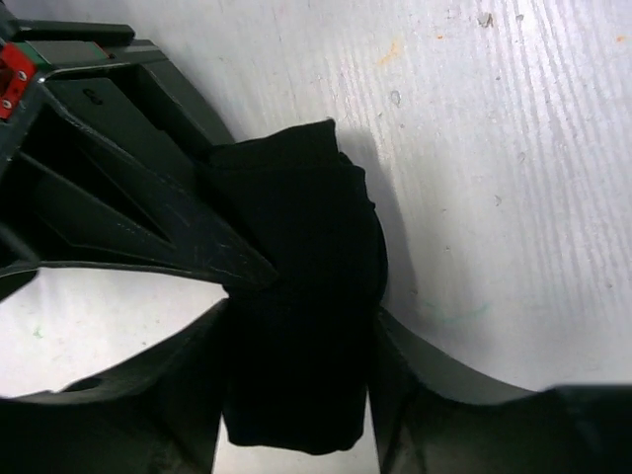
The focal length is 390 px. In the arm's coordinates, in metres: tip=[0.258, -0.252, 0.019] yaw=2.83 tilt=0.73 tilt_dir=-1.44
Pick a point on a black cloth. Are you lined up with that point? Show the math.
Black cloth: at (292, 195)
Spot straight below the gripper: (301, 303)
Gap right in the image ≈ 0.006 m, ignoring height (the point only appears left of the landing spot because of the viewpoint)
Gap up in the image ≈ 0.044 m
Image right, in the arm's axes = (cos(yaw), sin(yaw)) = (cos(2.83), sin(2.83)) = (-0.952, 0.307)
Image up, in the arm's axes = (-sin(yaw), cos(yaw)) = (-0.307, -0.952)
Move = gap right · image right + gap up · image up = 0.006 · (-0.952, 0.307) + 0.044 · (-0.307, -0.952) = (-0.019, -0.040) m
Goal = tip + move = (0.258, -0.252) + (-0.019, -0.040) = (0.239, -0.292) m
Distance to move = √((-0.019)² + (-0.040)²) = 0.044 m
Lined up (within 0.02 m)? 0.044 ≥ 0.02, so no
